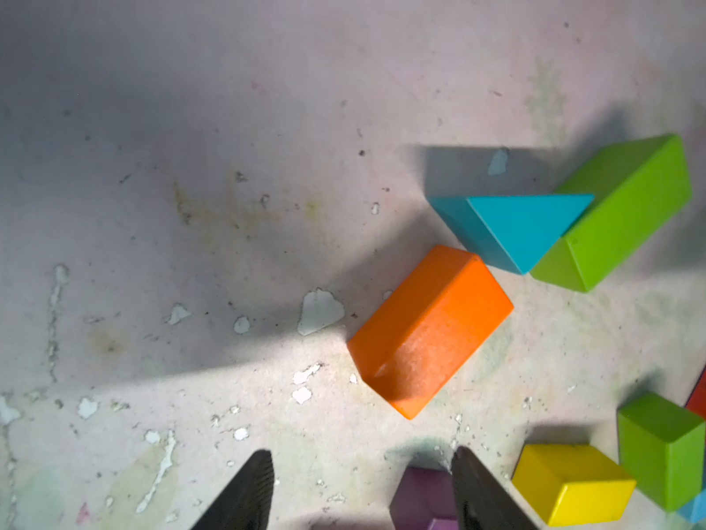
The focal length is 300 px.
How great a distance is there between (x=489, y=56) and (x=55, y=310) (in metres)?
0.179

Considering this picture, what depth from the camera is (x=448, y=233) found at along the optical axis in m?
0.129

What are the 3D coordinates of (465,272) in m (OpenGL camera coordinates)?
(0.039, -0.003, -0.102)

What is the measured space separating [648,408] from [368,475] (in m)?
0.183

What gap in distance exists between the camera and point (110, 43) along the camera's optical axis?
92 mm

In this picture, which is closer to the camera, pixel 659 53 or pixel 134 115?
pixel 134 115

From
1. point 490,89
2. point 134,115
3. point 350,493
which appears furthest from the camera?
point 350,493

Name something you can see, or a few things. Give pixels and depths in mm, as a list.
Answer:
- green brick (621, 206): 110 mm
- teal triangle (524, 224): 104 mm
- orange brick (429, 330): 104 mm

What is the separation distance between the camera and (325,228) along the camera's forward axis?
117 mm

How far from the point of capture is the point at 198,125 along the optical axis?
0.332 ft

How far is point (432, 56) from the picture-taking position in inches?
4.41

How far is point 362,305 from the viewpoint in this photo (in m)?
0.127

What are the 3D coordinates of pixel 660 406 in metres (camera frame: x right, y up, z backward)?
(0.196, -0.084, -0.177)

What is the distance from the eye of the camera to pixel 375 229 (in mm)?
121

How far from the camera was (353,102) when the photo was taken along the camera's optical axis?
0.110m

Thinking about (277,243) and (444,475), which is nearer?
(277,243)

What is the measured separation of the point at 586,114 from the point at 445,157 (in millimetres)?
71

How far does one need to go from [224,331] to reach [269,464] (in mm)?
50
